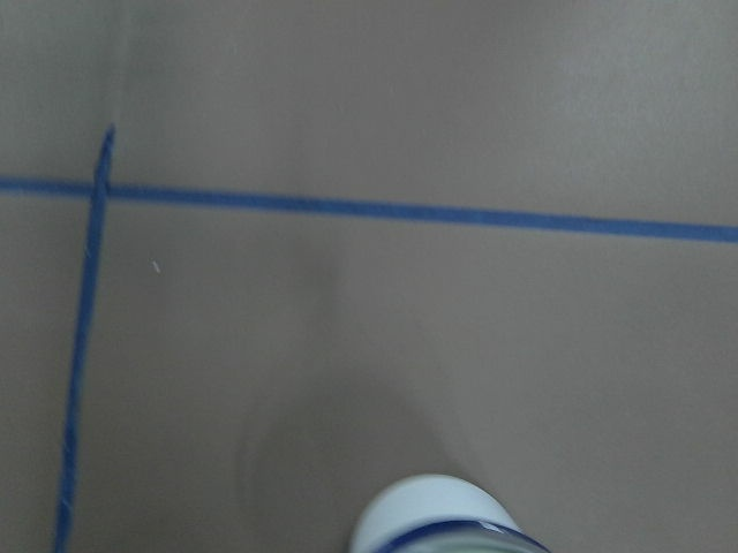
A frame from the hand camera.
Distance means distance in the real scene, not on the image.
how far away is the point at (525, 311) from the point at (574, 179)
96 millimetres.
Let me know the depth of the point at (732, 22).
372 millimetres.
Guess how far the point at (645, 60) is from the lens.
368 millimetres.
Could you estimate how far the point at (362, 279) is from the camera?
348 millimetres.
